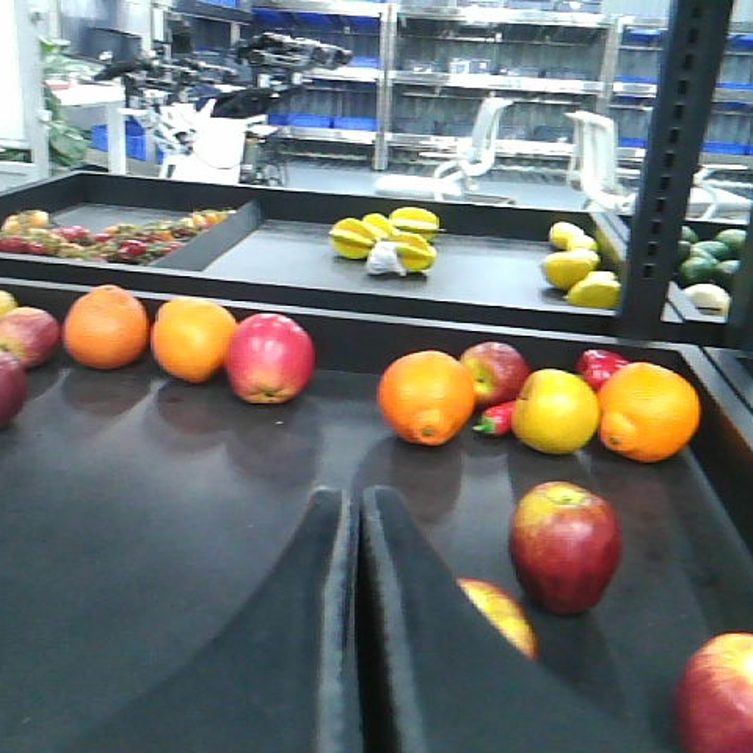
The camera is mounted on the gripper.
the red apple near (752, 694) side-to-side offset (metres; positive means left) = -0.201
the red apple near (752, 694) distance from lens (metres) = 0.391
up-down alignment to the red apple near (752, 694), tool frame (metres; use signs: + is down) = +0.228
